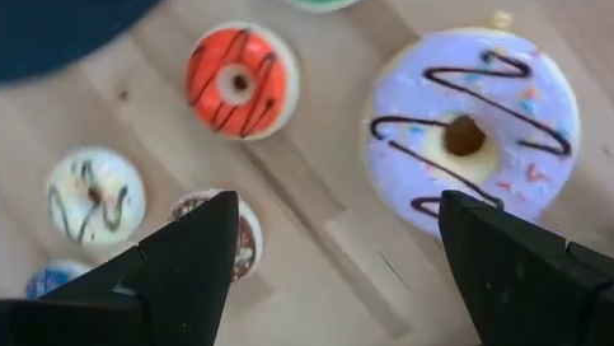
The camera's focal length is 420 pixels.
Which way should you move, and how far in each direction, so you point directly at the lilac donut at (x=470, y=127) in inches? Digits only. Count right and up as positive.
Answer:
[2.1, 0.1]
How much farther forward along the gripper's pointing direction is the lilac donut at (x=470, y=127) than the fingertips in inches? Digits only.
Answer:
2.5
